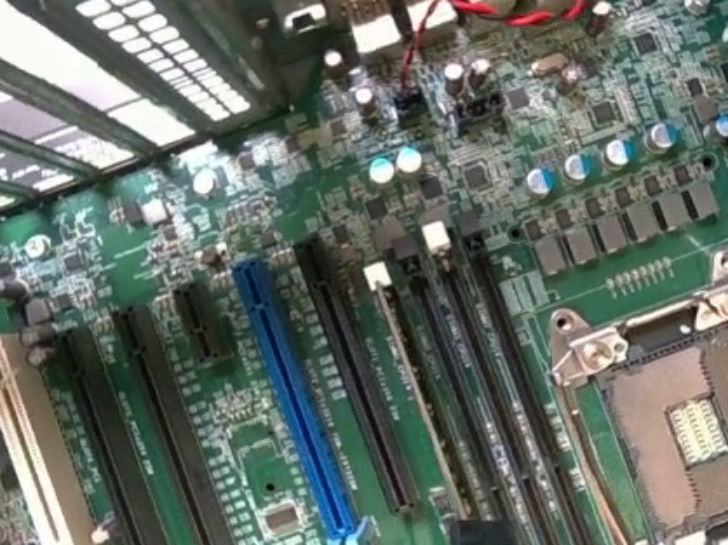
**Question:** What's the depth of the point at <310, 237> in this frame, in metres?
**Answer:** Around 0.216 metres.

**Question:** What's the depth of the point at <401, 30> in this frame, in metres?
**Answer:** Around 0.216 metres.

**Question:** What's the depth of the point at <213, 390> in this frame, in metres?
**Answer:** Around 0.227 metres.

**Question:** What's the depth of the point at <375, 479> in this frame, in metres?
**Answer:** Around 0.220 metres.

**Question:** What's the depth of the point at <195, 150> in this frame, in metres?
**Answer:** Around 0.231 metres.

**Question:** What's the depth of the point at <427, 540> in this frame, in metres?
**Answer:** Around 0.216 metres.

